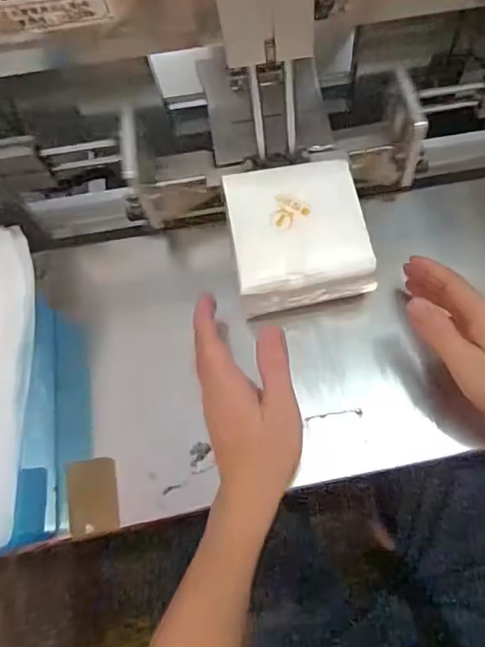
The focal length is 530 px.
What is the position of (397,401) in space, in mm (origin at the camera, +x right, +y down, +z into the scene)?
(155, 71, 525)

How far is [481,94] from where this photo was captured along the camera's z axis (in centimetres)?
47.0

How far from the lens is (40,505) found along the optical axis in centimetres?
46.6

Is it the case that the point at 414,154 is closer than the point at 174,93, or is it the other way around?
the point at 414,154

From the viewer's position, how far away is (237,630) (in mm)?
400

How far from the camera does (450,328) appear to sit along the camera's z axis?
38.7cm

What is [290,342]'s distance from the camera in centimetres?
51.6

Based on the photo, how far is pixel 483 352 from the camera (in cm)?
37.3

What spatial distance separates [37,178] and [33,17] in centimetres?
18.8

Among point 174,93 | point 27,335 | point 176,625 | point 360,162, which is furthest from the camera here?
point 174,93

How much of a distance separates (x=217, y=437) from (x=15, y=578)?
308 millimetres

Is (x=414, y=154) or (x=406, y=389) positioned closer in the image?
(x=414, y=154)

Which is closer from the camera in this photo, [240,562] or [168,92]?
[240,562]

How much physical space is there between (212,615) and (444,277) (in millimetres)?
287

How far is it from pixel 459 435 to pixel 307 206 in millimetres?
263

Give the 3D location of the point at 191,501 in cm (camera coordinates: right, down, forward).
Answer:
(-3.8, 14.2, 48.2)

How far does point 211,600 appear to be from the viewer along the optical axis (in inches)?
15.17

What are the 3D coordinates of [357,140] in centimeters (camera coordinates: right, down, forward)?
(11.5, -18.3, 49.2)

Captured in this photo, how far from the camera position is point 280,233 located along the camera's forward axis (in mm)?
440

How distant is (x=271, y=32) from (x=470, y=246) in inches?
20.86

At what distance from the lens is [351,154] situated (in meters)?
0.49

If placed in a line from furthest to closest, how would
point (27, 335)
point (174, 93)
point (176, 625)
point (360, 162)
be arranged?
point (174, 93) > point (360, 162) > point (27, 335) > point (176, 625)
